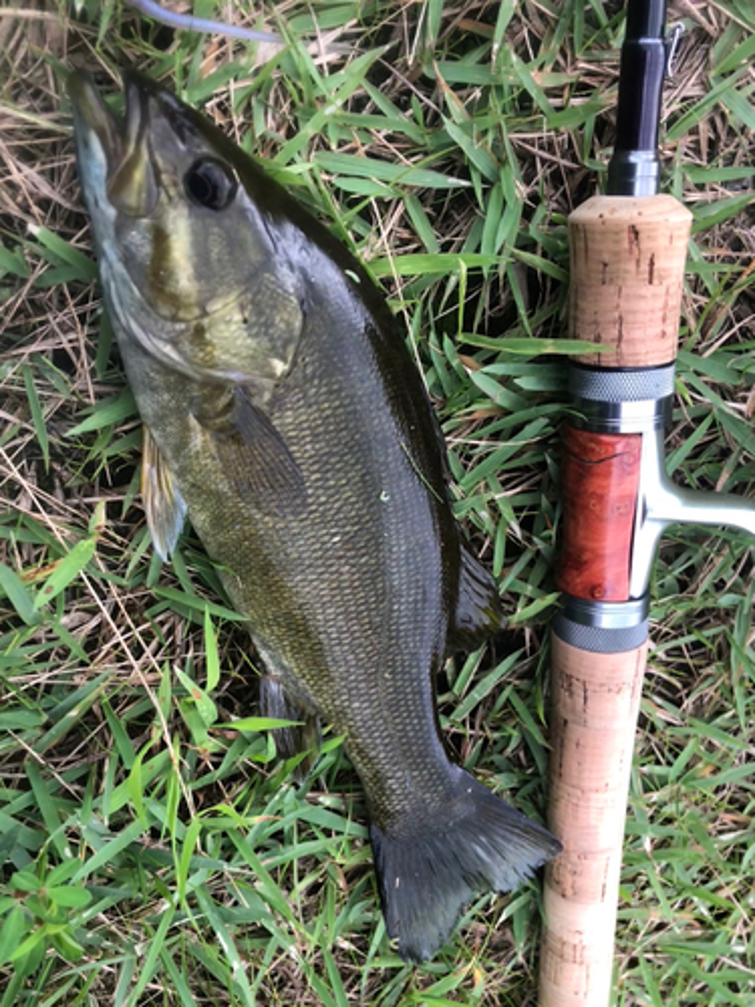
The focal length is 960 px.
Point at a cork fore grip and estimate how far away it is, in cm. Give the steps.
Location: (629, 276)
Opposite edges: (625, 365), (631, 198)
Apparent size = √((631 - 625)² + (365 - 198)²) = 167 px
True size ≈ 4.3 cm
Depth = focal length × true size / apparent size = 960 × 4.3 / 167 = 24.7 cm
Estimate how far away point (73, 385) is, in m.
0.261
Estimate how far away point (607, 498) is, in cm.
26.1
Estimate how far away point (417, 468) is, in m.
0.250
